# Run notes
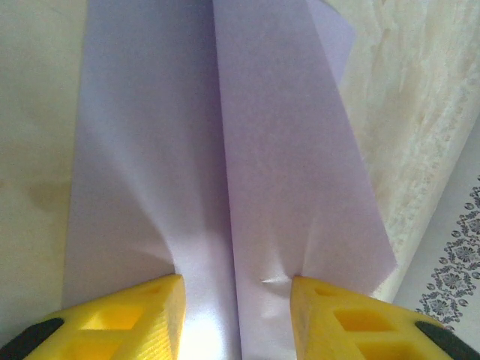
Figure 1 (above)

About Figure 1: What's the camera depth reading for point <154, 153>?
7.1 centimetres
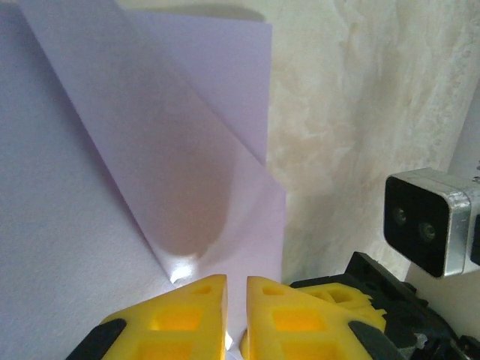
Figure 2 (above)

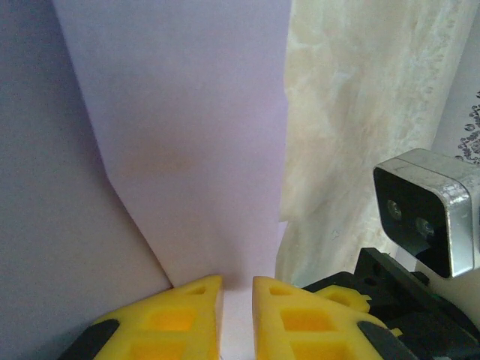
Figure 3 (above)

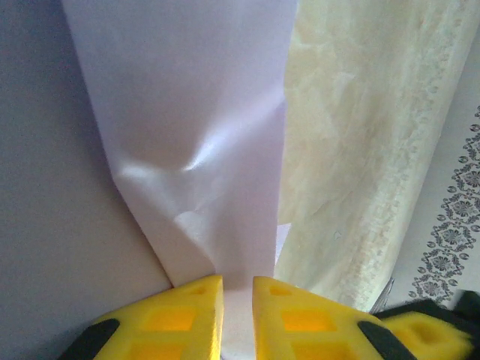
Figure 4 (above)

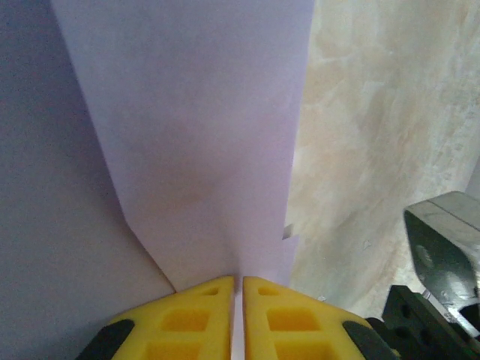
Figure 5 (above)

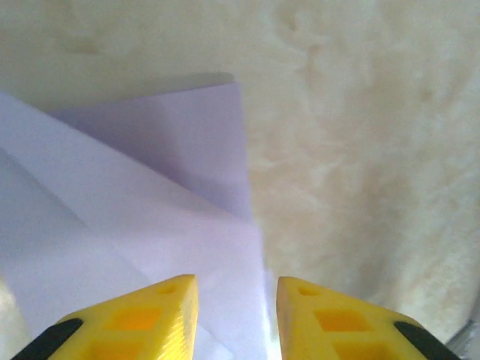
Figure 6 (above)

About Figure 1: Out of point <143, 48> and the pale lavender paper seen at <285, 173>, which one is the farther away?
the pale lavender paper seen at <285, 173>
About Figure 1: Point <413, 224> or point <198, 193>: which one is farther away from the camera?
point <413, 224>
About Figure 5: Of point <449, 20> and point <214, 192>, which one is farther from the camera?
point <449, 20>
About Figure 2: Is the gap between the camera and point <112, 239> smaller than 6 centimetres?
no
